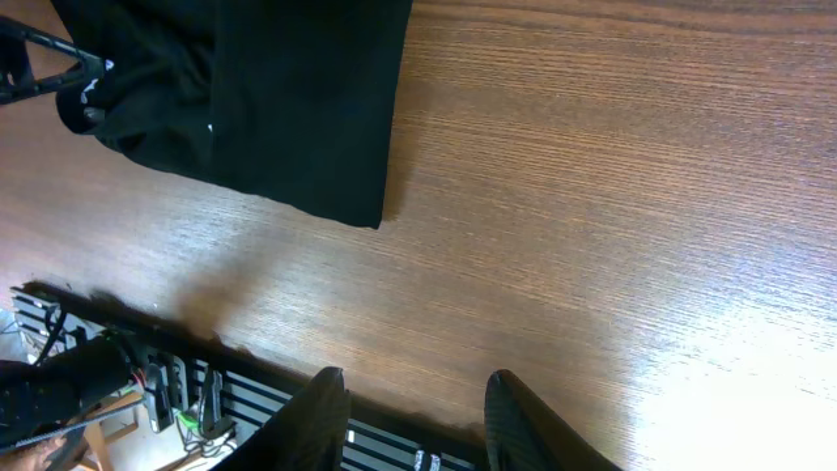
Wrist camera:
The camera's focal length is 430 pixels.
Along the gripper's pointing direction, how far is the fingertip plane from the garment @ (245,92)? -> 10.3in
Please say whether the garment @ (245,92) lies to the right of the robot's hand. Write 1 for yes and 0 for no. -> 0
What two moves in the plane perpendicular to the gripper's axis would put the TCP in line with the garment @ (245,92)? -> 5.1in to the left, 1.4in up
